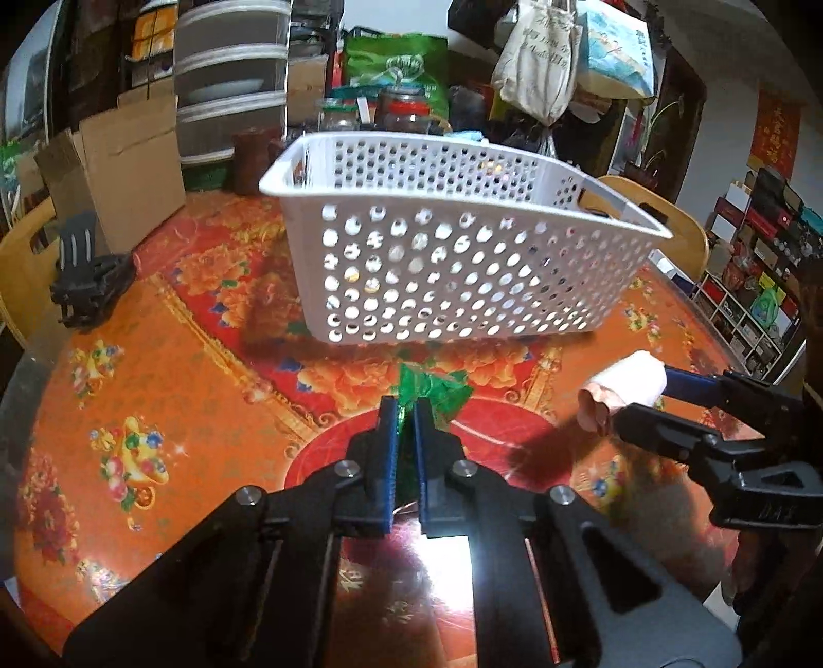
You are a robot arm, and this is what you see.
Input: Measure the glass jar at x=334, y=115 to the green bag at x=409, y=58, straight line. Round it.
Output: 70 cm
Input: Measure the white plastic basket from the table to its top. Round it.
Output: 13 cm
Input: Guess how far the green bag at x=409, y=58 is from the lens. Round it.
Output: 80 cm
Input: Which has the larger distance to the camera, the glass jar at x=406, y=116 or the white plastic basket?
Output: the glass jar
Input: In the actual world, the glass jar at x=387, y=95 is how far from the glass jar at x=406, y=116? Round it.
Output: 7 cm
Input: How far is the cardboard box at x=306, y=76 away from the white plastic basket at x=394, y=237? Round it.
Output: 94 cm
